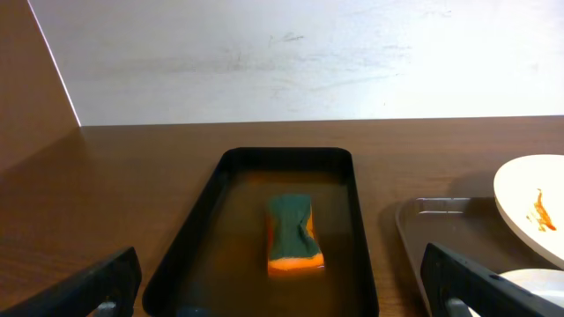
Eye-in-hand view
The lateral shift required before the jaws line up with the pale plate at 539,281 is 222 mm to the right.
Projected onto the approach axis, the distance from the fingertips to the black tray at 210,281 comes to 129 mm.
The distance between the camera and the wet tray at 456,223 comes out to 332 mm.
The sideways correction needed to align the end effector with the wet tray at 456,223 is 203 mm to the right.
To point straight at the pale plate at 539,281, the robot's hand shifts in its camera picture down.
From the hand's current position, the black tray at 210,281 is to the left.
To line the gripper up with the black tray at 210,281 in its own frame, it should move 72 mm to the left and 161 mm down.
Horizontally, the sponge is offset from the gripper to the right.
